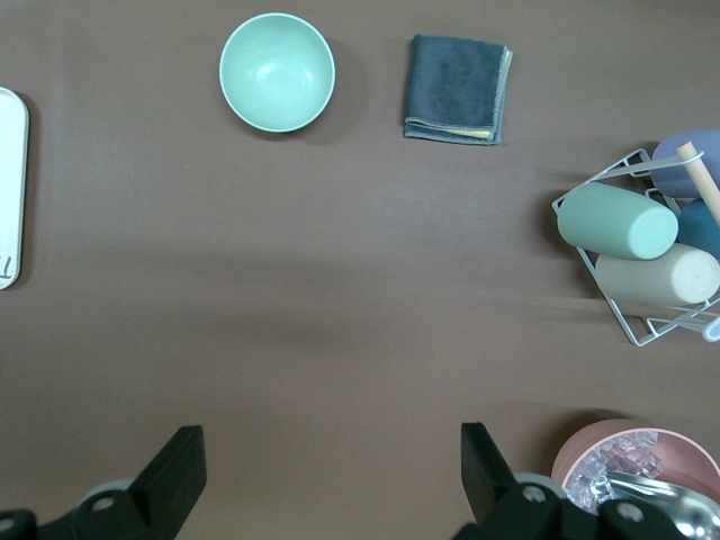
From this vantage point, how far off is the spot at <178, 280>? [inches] Roughly 23.3in
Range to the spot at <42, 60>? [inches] Roughly 22.3in
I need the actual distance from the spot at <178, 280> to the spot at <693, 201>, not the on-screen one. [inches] Roughly 25.5in
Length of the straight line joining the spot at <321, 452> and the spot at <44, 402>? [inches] Roughly 15.7in
